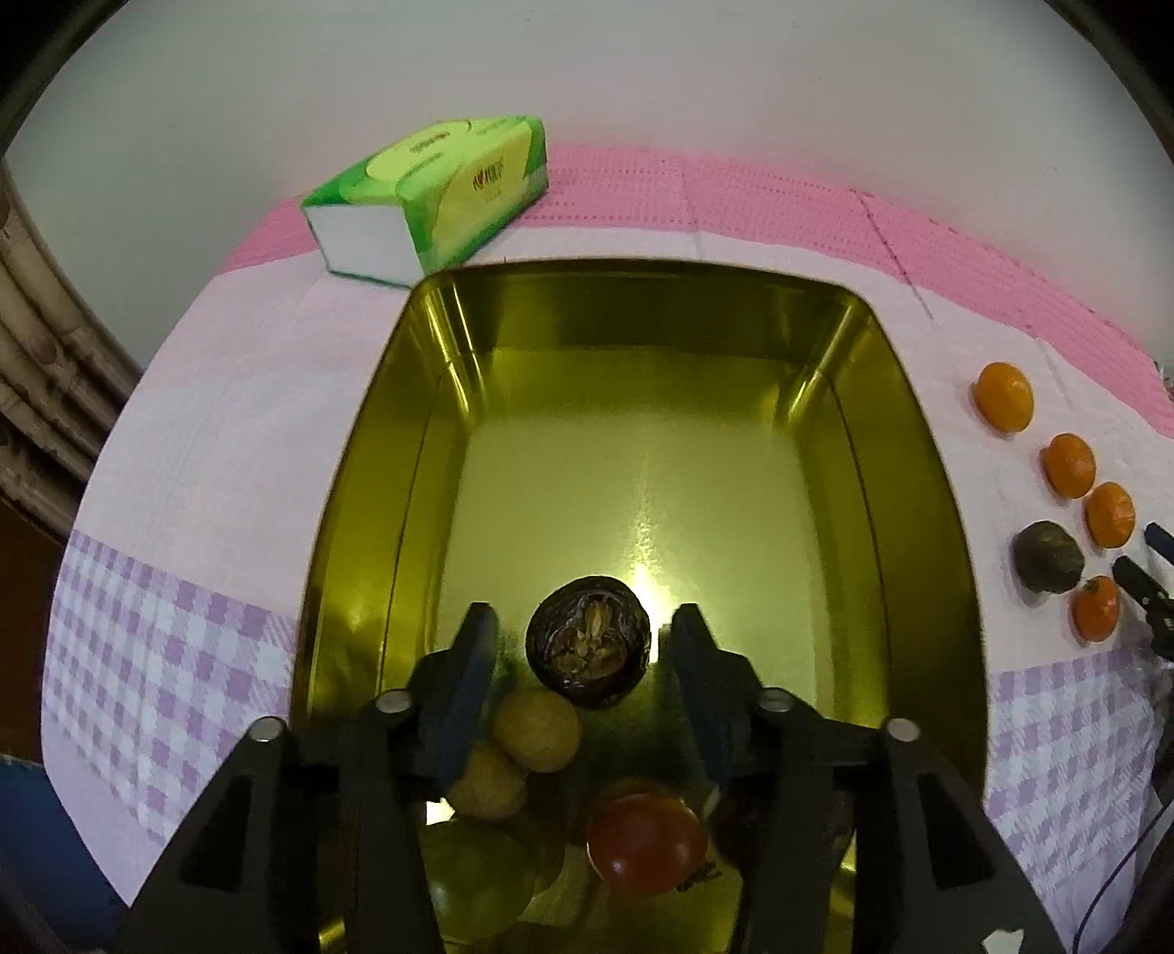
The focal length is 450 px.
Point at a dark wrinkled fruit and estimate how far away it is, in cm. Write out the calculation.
Location: (588, 637)
Opposite edges: (547, 596), (634, 684)
Span in the image = √((634 − 547)² + (684 − 596)²) = 124 px
Real span ≈ 3.4 cm
Depth = focal length × real span ÷ span in the image = 450 × 3.4 ÷ 124 = 12.3 cm
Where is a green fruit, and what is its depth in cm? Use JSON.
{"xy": [478, 872], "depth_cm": 8.1}
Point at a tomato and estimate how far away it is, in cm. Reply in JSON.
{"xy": [646, 842], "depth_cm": 8.7}
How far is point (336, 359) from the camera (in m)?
0.197
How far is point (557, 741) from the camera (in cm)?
10.6
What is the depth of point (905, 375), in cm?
12.0
